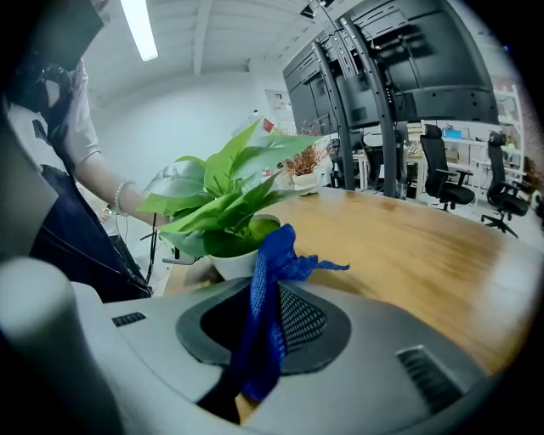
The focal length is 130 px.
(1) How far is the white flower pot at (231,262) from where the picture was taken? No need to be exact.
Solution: 117 mm.
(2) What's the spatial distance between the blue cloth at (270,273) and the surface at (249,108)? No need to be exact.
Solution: 2138 mm.
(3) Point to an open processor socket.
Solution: Open processor socket not visible.
